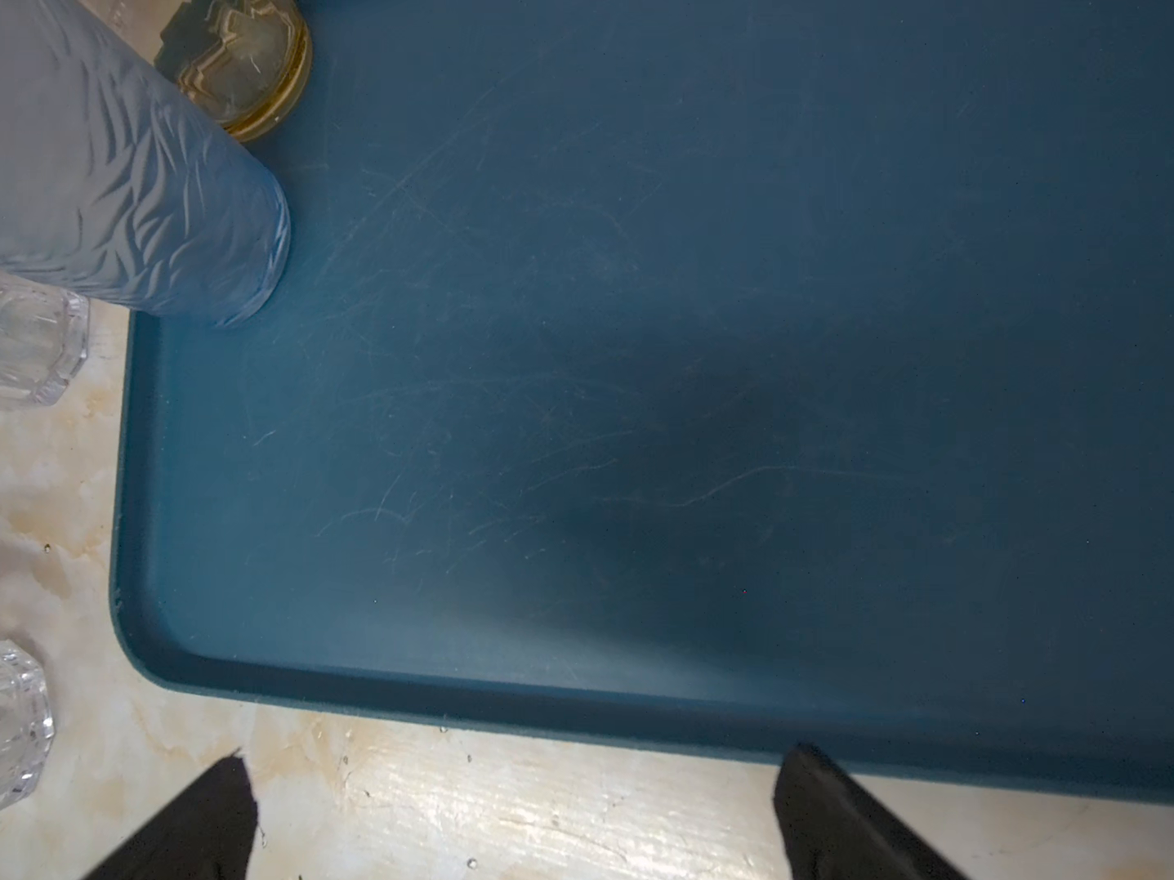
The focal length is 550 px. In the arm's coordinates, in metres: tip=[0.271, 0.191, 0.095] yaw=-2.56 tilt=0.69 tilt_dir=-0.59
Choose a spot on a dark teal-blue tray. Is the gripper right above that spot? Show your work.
Dark teal-blue tray: pixel (687, 340)
Where the gripper would land: (586, 682)
Offset right in the image ≈ 0.034 m
Offset up in the image ≈ 0.097 m
Image right, in the arm's axes = (cos(yaw), sin(yaw)) = (cos(-2.56), sin(-2.56)) = (-0.836, -0.549)
Image up, in the arm's axes = (-sin(yaw), cos(yaw)) = (0.549, -0.836)
Move = offset right × image right + offset up × image up = 0.034 × (-0.836, -0.549) + 0.097 × (0.549, -0.836) = (0.025, -0.100) m
New position = tip + move = (0.271, 0.191) + (0.025, -0.100) = (0.296, 0.091) m
Length of the move = √(0.025² + (-0.100)²) = 0.103 m
Lined up (within 0.02 m)? 0.103 ≥ 0.02, so no
